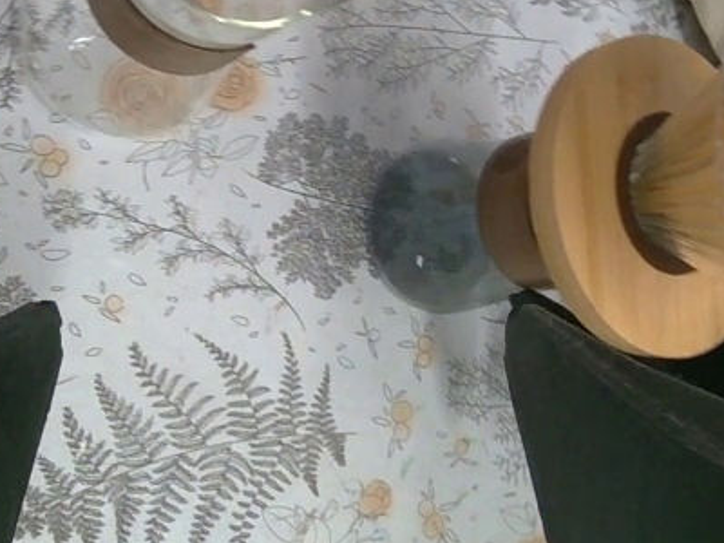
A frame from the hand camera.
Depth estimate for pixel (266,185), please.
From the viewpoint of this photo, pixel (266,185) is 36.3 cm away.

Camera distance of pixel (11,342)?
From where the picture was taken, pixel (11,342) is about 12.0 cm away.

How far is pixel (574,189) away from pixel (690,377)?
The distance from pixel (574,189) to pixel (690,377) is 13.1 cm.

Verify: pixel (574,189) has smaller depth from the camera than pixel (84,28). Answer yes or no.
yes

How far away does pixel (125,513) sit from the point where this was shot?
Pixel (125,513) lies at roughly 32.2 cm from the camera.

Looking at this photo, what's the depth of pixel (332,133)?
The camera is separated from pixel (332,133) by 38.4 cm.

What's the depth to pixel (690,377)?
The distance from the camera to pixel (690,377) is 35.2 cm.

